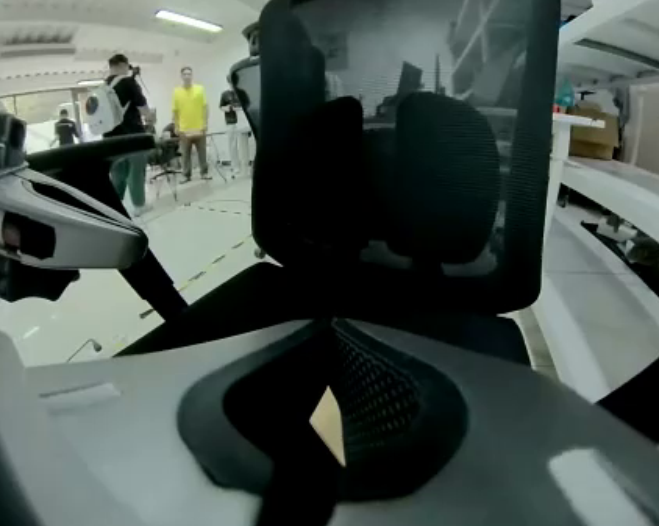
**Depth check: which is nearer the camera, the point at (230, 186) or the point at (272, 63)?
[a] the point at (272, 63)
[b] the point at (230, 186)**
a

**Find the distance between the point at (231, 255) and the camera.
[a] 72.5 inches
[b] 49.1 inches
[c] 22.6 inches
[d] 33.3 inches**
b

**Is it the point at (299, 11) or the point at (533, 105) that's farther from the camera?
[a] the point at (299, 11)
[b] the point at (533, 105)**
a

